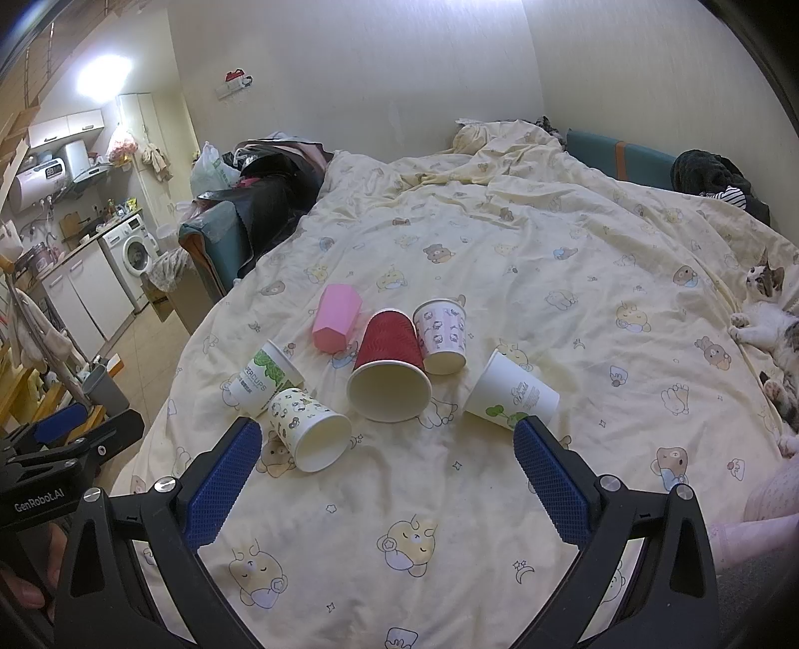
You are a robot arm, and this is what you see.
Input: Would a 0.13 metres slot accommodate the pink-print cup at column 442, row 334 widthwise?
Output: Yes
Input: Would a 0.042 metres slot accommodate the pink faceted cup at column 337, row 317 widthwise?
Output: No
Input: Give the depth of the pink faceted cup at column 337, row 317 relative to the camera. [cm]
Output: ~43.0 centimetres
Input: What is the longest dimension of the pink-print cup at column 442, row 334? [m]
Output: ~0.093 metres
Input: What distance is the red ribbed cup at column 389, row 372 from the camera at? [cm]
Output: ~29.9 centimetres
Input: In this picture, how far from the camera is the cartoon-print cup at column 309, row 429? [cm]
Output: ~26.3 centimetres
